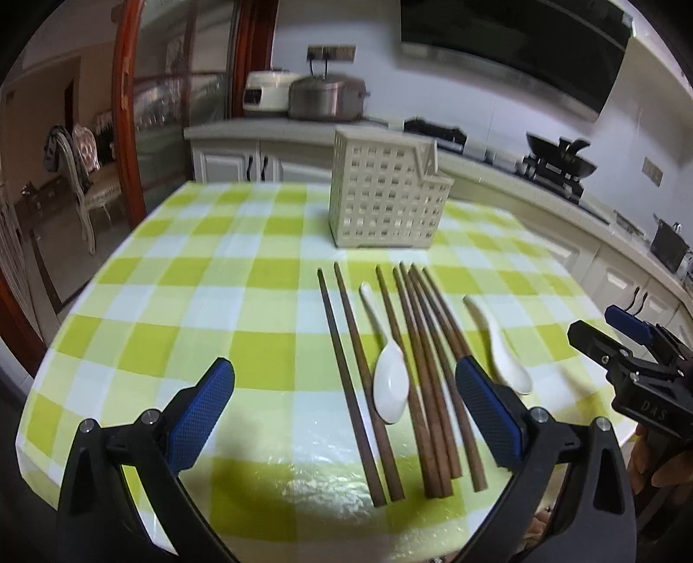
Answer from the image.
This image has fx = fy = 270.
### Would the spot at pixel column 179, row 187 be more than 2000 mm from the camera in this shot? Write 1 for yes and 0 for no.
0

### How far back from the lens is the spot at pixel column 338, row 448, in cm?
The spot at pixel column 338, row 448 sits about 16.1 cm away.

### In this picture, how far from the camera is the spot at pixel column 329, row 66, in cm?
About 100.2 cm.

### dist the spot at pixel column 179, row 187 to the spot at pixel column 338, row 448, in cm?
Close to 138.9 cm.

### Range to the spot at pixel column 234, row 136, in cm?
The spot at pixel column 234, row 136 sits about 76.9 cm away.

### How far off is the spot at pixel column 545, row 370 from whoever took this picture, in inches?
The spot at pixel column 545, row 370 sits about 8.8 in away.

